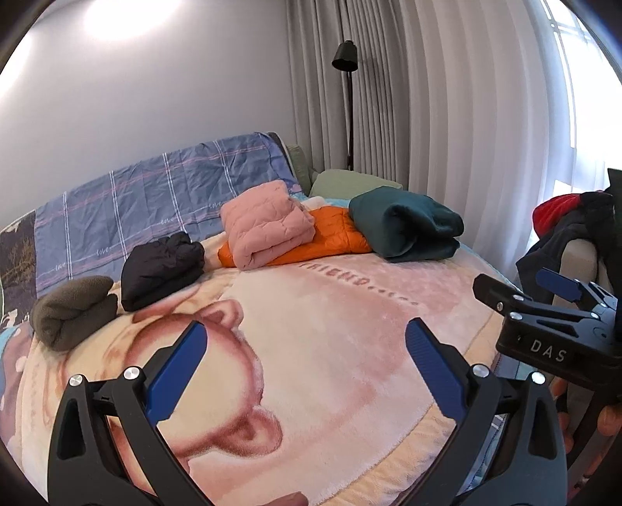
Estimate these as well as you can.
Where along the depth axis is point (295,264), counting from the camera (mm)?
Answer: 537 mm
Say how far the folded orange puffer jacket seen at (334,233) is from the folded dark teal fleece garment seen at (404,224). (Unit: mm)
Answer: 177 mm
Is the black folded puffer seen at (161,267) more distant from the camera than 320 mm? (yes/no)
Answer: yes
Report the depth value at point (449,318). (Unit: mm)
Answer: 323 mm
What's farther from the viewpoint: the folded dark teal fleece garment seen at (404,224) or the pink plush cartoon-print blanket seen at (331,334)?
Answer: the folded dark teal fleece garment
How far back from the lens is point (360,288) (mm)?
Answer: 408 mm
